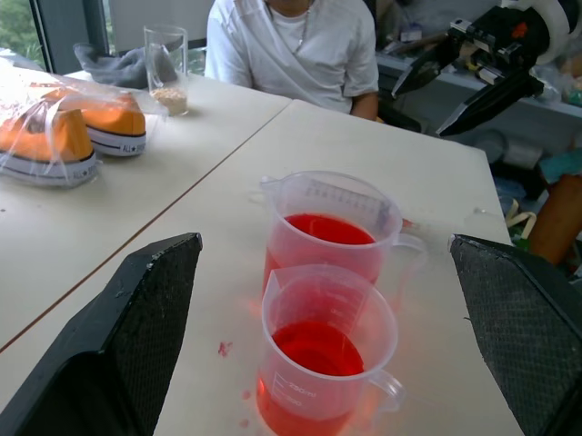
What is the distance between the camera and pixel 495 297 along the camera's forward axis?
0.078 meters

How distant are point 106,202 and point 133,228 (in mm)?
54

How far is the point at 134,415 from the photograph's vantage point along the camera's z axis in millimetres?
63

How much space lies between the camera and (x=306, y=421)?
20.4 centimetres

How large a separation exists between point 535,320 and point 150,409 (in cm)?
7.4

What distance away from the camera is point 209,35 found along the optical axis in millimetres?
910

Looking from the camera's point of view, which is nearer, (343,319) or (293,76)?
(343,319)

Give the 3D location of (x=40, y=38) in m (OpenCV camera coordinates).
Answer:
(-0.680, -0.493, 0.950)

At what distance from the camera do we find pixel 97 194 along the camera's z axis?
1.259ft

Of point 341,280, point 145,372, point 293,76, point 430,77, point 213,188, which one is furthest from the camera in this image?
point 293,76

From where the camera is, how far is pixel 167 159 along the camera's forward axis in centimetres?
46.5

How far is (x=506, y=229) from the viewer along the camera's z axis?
0.462 metres

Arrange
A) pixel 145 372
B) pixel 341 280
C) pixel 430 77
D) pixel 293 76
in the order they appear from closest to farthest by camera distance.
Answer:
pixel 145 372
pixel 341 280
pixel 430 77
pixel 293 76

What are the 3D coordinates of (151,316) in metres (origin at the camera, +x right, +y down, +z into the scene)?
(-0.027, 0.019, 0.069)

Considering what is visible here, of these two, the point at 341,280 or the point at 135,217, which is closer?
the point at 341,280

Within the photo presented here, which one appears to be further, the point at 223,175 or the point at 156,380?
the point at 223,175

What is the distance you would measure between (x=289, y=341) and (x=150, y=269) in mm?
179

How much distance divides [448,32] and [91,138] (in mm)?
396

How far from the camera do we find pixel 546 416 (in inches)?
2.47

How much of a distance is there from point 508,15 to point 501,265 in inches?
11.80

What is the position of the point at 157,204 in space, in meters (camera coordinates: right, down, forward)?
(-0.146, -0.017, 0.387)

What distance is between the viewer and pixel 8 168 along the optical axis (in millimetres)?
368

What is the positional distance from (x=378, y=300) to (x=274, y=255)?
0.260 feet
